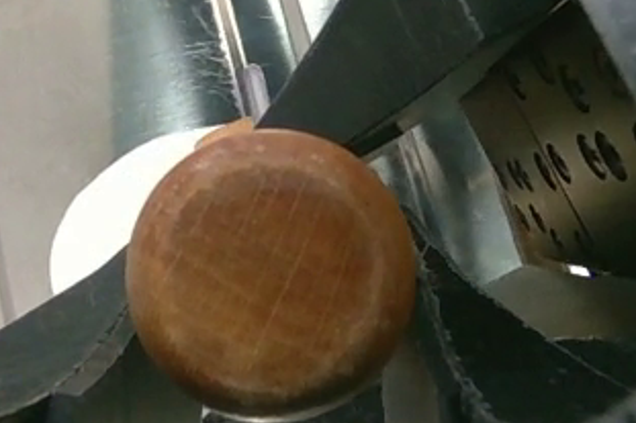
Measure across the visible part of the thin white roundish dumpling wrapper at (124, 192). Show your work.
Actual size ≈ 5.8 cm
Edge pixels: (49, 281), (175, 133)
Apparent size = sqrt((175 - 49)^2 + (281 - 133)^2) = 194 px
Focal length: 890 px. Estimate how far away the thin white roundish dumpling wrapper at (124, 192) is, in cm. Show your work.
Distance = focal length * actual size / apparent size = 890 * 5.8 / 194 = 26.6 cm
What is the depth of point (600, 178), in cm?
11.9
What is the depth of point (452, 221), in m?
0.264
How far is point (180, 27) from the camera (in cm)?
28.5
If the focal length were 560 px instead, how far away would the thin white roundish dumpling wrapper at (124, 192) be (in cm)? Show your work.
Distance = focal length * actual size / apparent size = 560 * 5.8 / 194 = 16.7 cm
